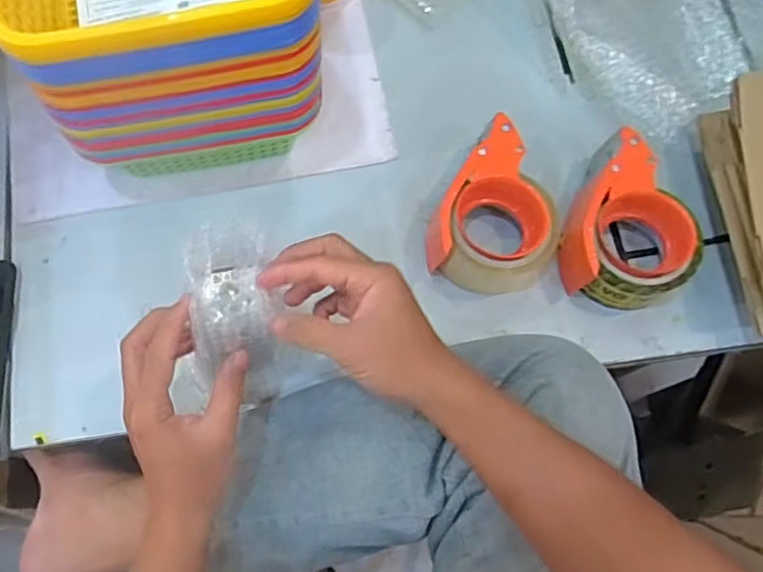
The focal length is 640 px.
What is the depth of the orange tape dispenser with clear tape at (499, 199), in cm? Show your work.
Endpoints: (516, 126), (429, 271)
Physical size ~ 15.2 cm
Size in the image = sqrt((516 - 429)**2 + (271 - 126)**2) = 169 px
Distance = focal length * physical size / size in the image = 640 * 15.2 / 169 = 57.6 cm
